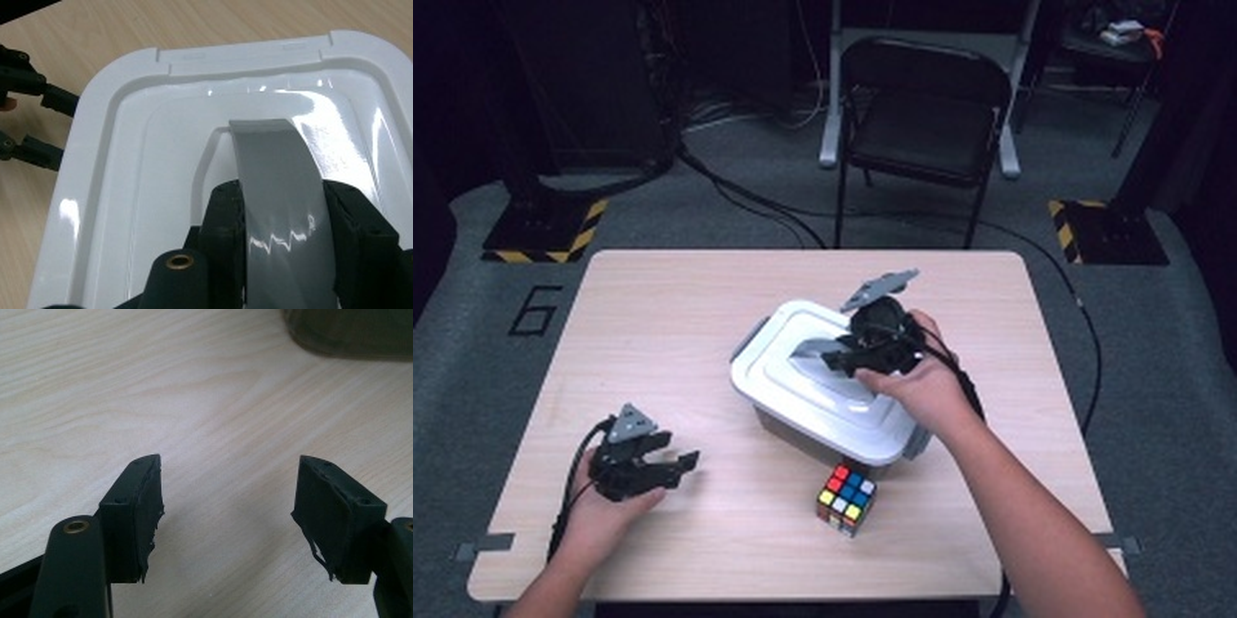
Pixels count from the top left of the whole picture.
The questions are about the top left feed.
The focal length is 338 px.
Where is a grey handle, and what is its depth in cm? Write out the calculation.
Position in the image: (279, 201)
Edge pixels: (246, 248), (333, 242)
Size in pixels = √((333 − 246)² + (248 − 242)²) = 87 px
Physical size ≈ 2.2 cm
Distance from the camera = focal length × physical size / size in pixels = 338 × 2.2 / 87 = 8.5 cm
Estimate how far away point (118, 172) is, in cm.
15.6
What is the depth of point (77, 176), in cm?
14.2
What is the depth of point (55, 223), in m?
0.13
